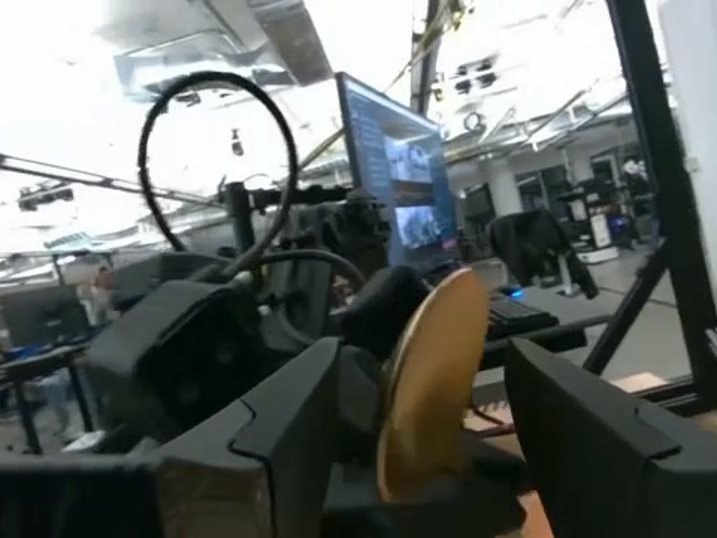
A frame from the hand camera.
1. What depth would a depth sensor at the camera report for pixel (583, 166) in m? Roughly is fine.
5.1 meters
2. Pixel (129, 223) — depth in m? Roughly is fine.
5.4 meters
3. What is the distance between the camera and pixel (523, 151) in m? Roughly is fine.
5.2 meters
